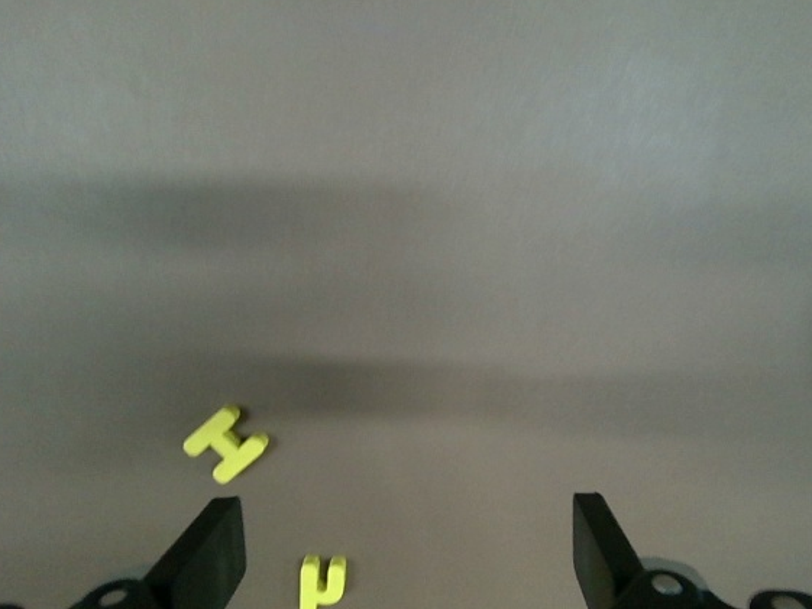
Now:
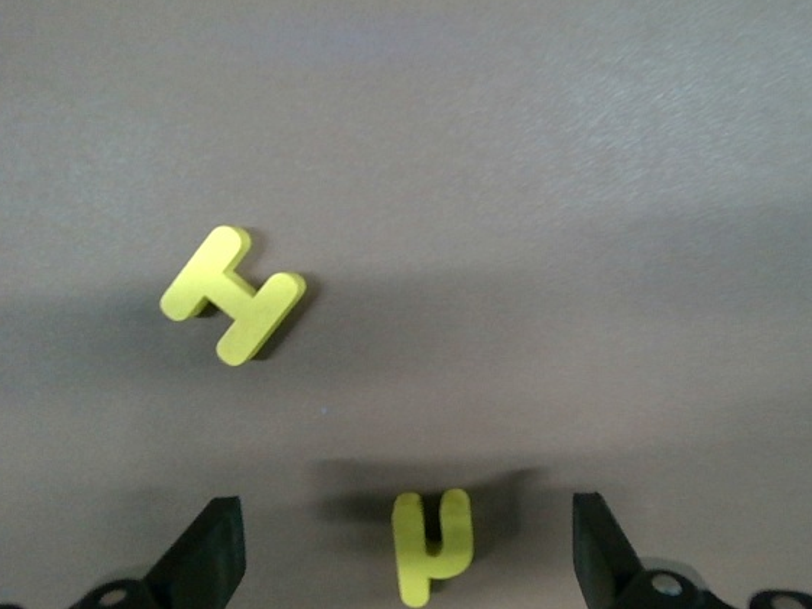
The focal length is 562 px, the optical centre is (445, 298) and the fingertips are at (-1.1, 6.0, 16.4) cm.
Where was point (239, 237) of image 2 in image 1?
[234, 417]
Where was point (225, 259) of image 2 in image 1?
[224, 428]
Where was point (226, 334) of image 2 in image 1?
[219, 465]
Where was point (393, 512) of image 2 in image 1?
[302, 565]
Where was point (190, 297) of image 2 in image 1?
[201, 444]
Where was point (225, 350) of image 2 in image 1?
[218, 474]
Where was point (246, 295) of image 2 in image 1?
[234, 448]
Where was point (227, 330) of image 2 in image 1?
[220, 463]
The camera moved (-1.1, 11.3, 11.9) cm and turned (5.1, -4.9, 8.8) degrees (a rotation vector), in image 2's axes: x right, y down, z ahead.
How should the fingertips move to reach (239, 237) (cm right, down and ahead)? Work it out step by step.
Same point in image 1: (234, 417)
Lens distortion: small
Without the rotation = (234, 417) rotated by (-5.1, 4.9, -8.8) degrees = (307, 494)
Parallax in y = 494 - 237 = 257 px
Pixels from centre = 494 - 298 = 196 px
Depth = (focal length * move down - pixels from centre * move ahead) / parallax = (562 * 11.3 - 196 * 11.9) / 257 = (6350.6 - 2332.4) / 257 = 4018.2 / 257 = 15.6 cm
Right of the camera = (x - centre x) * depth / focal length = (239 - 445) * 15.6 / 562 = -5.7 cm
Down from the camera = (y - centre y) * depth / focal length = (237 - 298) * 15.6 / 562 = -1.7 cm
Offset = (right, down, depth) - fingertips = (-5.7, -1.7, 15.6) - (-1.1, 6.0, 16.4) = (-4.6, -7.7, -0.8) cm
Would the fingertips close on that exact spot? no
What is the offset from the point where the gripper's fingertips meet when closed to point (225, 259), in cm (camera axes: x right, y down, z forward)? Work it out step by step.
Same point in image 1: (224, 428)
Lens distortion: small
Without the rotation = (224, 428) rotated by (-5.1, 4.9, -8.8) degrees = (299, 506)
Parallax in y = 506 - 259 = 247 px
Pixels from centre = 506 - 298 = 208 px
Depth = (focal length * move down - pixels from centre * move ahead) / parallax = (562 * 11.3 - 208 * 11.9) / 247 = (6350.6 - 2475.2) / 247 = 3875.4 / 247 = 15.7 cm
Right of the camera = (x - centre x) * depth / focal length = (225 - 445) * 15.7 / 562 = -6.1 cm
Down from the camera = (y - centre y) * depth / focal length = (259 - 298) * 15.7 / 562 = -1.1 cm
Offset = (right, down, depth) - fingertips = (-6.1, -1.1, 15.7) - (-1.1, 6.0, 16.4) = (-5.0, -7.1, -0.7) cm
Would the fingertips close on that exact spot? no
